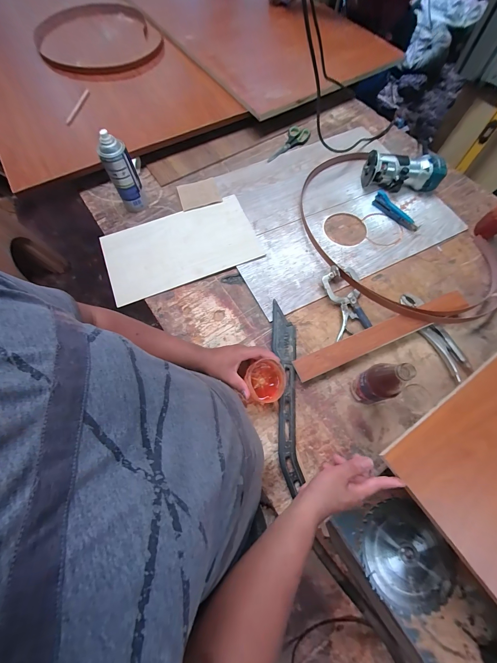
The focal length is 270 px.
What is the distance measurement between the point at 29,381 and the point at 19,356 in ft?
0.068

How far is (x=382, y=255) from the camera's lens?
0.681 meters

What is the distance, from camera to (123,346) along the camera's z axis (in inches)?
10.45

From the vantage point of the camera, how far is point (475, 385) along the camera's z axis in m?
0.493

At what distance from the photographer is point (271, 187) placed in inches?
30.19

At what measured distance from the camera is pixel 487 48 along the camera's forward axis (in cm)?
117.4

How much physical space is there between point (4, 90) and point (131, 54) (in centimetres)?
52.1

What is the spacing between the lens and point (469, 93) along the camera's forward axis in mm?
1290

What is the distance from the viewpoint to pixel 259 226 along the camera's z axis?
0.714 m

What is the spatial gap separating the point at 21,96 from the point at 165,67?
2.060 feet

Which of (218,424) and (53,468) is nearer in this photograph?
(53,468)

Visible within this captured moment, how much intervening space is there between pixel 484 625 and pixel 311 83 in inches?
56.89

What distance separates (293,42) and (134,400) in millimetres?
1193

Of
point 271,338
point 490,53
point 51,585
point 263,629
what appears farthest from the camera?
point 490,53

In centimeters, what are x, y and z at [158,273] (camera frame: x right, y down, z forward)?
(-22.1, -14.2, 66.2)

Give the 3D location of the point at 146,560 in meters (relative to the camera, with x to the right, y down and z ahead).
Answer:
(-0.066, 0.148, 0.175)

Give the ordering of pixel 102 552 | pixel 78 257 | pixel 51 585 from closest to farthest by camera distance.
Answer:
1. pixel 51 585
2. pixel 102 552
3. pixel 78 257

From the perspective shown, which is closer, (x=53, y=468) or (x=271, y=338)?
(x=53, y=468)

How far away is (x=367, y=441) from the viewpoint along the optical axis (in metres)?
0.523

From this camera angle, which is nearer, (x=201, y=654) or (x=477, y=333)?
(x=201, y=654)

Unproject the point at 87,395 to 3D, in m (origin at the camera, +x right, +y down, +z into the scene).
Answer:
(-0.126, 0.050, 0.211)

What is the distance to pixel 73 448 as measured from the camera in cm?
19.0

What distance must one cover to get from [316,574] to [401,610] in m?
0.560
